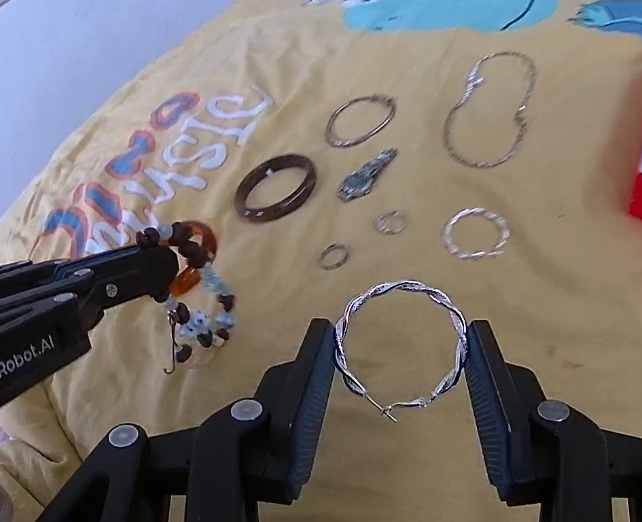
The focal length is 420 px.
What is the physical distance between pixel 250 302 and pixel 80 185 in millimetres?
409

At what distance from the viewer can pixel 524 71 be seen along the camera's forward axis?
1.051ft

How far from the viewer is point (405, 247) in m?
0.260

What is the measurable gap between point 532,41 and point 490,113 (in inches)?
5.29

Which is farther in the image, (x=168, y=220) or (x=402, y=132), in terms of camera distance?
(x=168, y=220)

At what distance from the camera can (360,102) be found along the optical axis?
1.275 feet

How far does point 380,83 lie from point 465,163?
0.163m

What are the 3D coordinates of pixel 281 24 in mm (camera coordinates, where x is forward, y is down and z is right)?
(625, -392, -81)

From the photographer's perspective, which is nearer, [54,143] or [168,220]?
[168,220]

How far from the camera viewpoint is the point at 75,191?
52.6 centimetres

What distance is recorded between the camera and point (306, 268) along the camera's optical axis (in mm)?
280

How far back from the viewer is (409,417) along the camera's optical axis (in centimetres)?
19.1

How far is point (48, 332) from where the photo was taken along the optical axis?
9.8 centimetres

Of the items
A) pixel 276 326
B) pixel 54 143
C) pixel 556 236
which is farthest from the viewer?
pixel 54 143

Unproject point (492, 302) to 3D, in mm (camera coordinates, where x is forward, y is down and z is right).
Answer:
(212, 23, 91)

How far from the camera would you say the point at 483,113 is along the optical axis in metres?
0.309

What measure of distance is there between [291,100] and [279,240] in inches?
8.08

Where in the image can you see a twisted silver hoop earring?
(401, 349)
